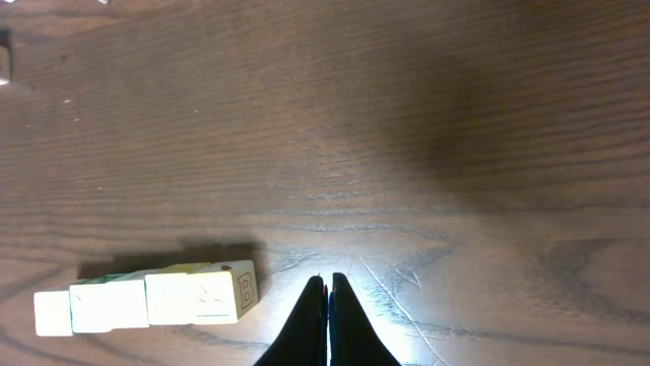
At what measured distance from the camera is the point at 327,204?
0.669 feet

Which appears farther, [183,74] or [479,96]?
[183,74]

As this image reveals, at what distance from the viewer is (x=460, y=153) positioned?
7.29 inches

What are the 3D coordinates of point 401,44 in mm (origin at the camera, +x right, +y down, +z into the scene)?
(47, -81, 194)

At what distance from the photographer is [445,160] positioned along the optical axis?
0.19m

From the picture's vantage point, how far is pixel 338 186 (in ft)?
0.66

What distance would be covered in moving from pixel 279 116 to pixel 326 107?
31 millimetres

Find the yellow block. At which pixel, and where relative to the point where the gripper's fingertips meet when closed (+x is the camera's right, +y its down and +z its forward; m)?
[219, 293], offset (-0.058, 0.029, 0.092)

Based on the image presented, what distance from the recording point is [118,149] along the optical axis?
24.3 cm

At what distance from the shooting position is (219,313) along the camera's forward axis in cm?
18.8

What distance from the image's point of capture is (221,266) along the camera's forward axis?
20.4 centimetres

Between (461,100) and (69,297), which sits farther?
(69,297)

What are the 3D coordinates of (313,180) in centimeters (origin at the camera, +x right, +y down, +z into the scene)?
(-0.5, -0.1, 20.6)

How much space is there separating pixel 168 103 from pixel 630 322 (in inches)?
11.85

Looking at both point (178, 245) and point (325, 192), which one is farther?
point (178, 245)

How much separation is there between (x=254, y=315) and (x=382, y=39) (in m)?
0.19

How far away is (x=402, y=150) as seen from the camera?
0.633 ft

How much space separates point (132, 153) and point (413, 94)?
0.20 metres
